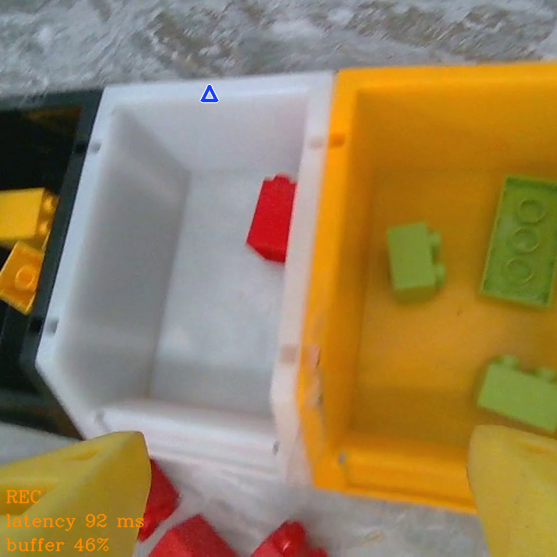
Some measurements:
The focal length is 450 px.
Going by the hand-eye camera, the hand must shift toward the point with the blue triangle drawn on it up.
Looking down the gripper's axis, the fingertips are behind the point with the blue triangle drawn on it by 0.159m.
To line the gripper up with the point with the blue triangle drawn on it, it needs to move 0.044m to the left.
